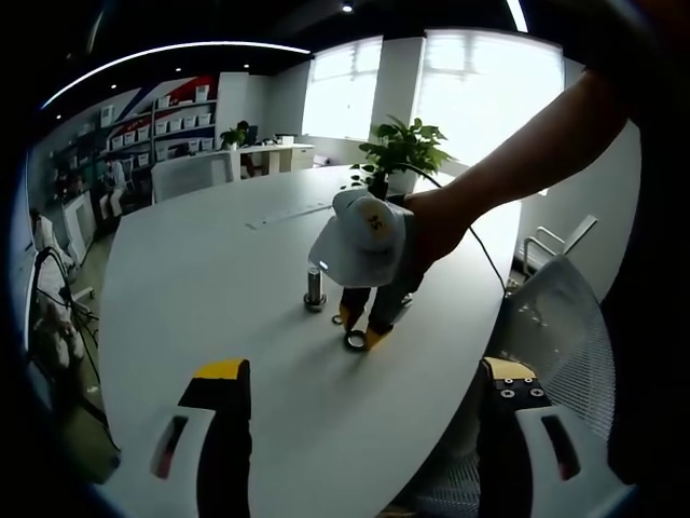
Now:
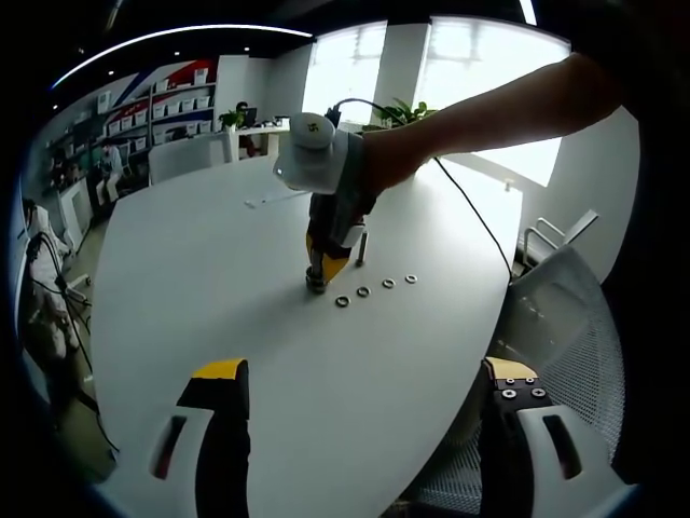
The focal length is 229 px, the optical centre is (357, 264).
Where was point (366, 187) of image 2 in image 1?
moved
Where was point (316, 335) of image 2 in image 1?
[317, 348]
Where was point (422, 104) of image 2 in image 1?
[417, 120]
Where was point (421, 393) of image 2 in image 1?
[416, 401]
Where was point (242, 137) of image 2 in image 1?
[243, 155]
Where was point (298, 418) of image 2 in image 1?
[300, 424]
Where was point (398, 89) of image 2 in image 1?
[395, 105]
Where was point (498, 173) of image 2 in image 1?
hidden
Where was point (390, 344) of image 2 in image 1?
[387, 357]
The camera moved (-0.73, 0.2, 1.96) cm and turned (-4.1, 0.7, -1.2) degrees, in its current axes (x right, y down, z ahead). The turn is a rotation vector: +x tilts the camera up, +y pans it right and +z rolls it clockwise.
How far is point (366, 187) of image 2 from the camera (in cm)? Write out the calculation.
Match in image 1: it moved, so can't triangulate
Estimated depth ≈ 23.6 cm
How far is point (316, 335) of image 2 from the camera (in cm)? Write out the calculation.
Match in image 1: (317, 348)
Lens distortion: small
Corrected for the turn = (317, 348) rotated by (4.1, -0.7, 1.2) degrees = (314, 329)
Parallax in y = 329 - 335 = -6 px, too small to triangulate
Estimated depth ≈ 26.2 cm
